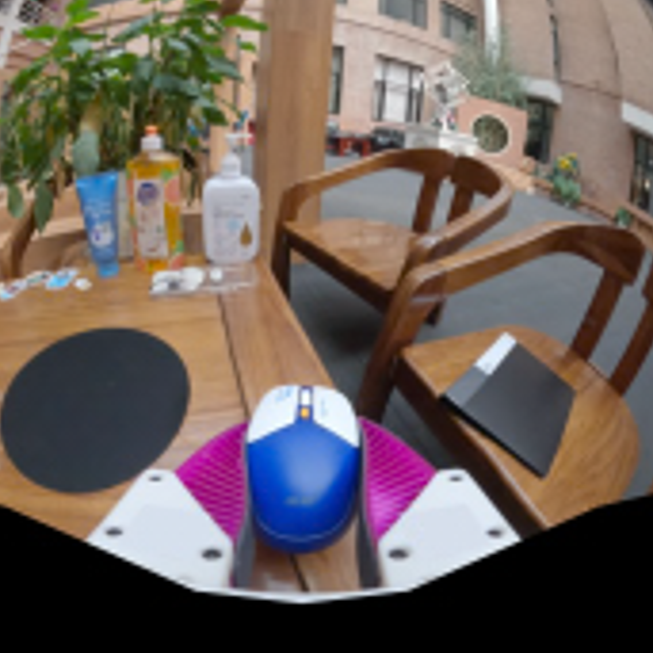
Operator: Can you see whether the spot at (x=78, y=330) or the potted plant at (x=85, y=85) is farther from the camera? Answer in a sentence.
Robot: The potted plant at (x=85, y=85) is the farther one.
Operator: From this vantage point, how far off is the spot at (x=124, y=135), in cm? Tell me briefly.
Robot: 67.5 cm, roughly.
Operator: The spot at (x=93, y=101) closer than the spot at (x=196, y=475)? (yes/no)
Robot: no
Operator: The spot at (x=265, y=349) closer than 80 cm to the lens? (yes/no)
Robot: yes
Operator: Depth to the spot at (x=379, y=181), please. Answer in cm. Tell me briefly.
Robot: Close to 414.9 cm.
